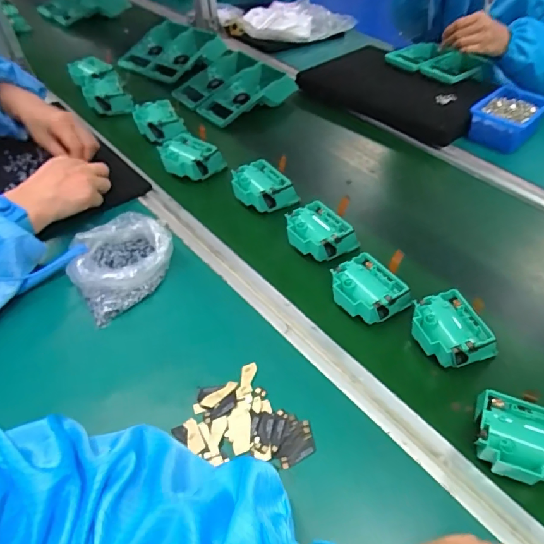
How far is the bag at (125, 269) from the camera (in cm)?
51.7
